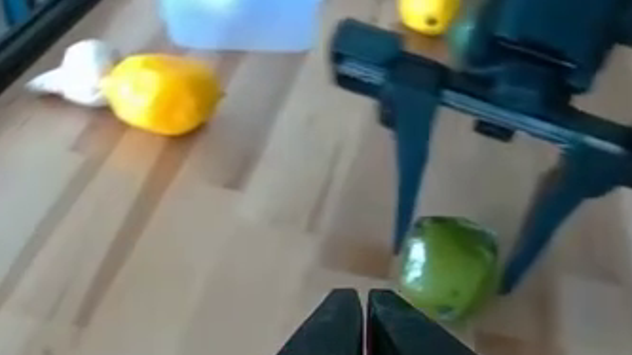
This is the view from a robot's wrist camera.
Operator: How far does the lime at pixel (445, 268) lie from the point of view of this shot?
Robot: 27.5 cm.
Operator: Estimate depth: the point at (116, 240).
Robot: 32.2 cm.
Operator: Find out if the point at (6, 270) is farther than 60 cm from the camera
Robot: No.
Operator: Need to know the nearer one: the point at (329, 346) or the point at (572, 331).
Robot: The point at (329, 346).
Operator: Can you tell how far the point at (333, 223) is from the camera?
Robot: 34.3 cm.
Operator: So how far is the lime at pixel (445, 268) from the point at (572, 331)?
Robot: 8.0 cm.
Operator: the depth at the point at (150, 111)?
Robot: 36.8 cm.
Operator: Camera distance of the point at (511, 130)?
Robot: 29.8 cm.
